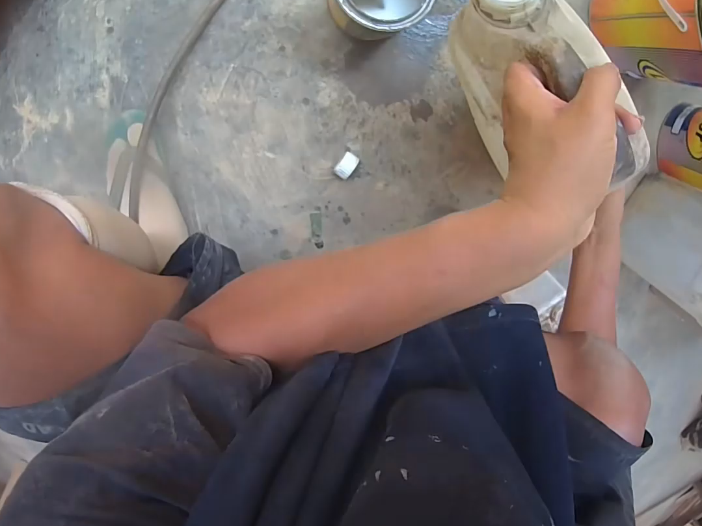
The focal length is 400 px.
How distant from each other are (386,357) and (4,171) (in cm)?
70.6

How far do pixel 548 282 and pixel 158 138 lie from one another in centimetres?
62.2

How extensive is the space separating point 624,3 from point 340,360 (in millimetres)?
581

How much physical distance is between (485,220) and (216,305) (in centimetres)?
16.9

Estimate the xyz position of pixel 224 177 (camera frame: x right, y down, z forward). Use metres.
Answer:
(-0.177, -0.118, 0.533)

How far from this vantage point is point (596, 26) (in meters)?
0.450

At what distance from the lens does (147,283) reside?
236 millimetres

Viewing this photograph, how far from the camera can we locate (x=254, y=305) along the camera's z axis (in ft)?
0.758

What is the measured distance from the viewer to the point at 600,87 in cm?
16.0

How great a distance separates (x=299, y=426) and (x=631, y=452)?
8.45 inches

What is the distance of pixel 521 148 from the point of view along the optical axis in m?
0.189

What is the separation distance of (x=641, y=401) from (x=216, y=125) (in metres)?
0.558

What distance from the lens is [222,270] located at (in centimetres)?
32.4

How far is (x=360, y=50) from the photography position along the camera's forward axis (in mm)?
470

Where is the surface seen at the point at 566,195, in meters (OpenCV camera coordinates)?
(0.104, -0.031, 0.171)

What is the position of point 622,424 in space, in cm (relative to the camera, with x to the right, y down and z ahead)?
(17.4, 10.9, 20.1)

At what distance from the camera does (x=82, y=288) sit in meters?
0.169

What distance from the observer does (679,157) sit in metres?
0.507
